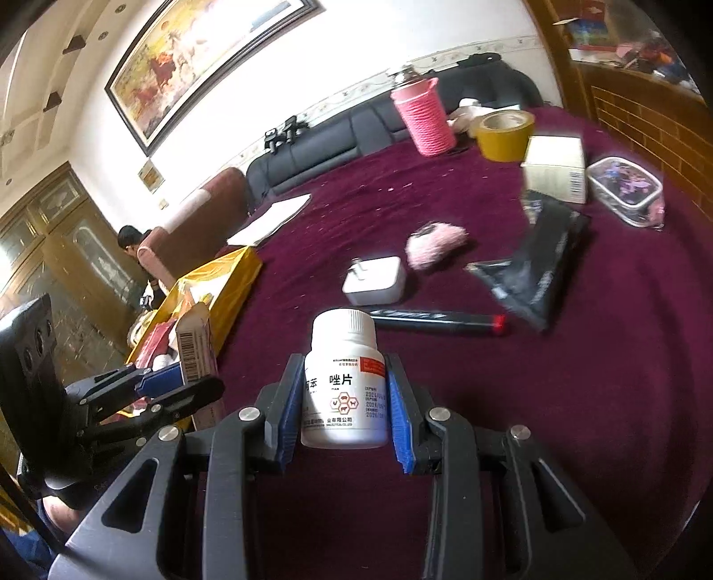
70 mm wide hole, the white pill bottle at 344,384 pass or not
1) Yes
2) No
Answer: 1
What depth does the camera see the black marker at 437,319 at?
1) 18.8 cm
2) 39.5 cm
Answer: 1
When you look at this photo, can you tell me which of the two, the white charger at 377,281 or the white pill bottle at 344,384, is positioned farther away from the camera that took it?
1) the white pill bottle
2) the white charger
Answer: 2
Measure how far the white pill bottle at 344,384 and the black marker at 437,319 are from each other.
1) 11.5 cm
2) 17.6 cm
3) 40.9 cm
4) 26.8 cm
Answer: 1
